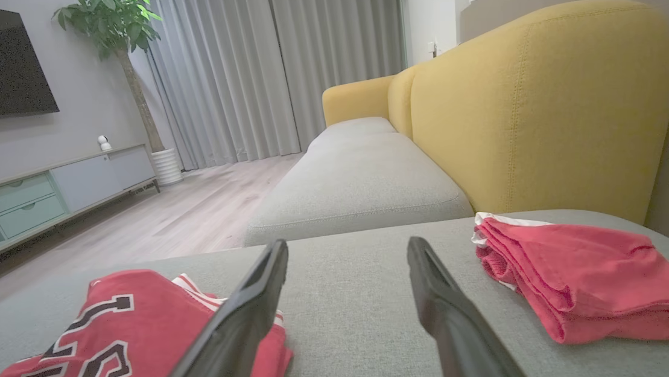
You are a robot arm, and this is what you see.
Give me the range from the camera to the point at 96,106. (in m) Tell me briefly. About 2.97 m.
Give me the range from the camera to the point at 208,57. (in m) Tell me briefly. About 3.81 m.
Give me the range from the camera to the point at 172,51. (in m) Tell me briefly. About 3.81 m.
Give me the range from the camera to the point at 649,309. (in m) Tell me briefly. About 0.20 m.
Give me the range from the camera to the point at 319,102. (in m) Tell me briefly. About 3.87 m.
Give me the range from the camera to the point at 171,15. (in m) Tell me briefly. About 3.71 m.
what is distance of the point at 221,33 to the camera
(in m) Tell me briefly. Its depth is about 3.72 m.
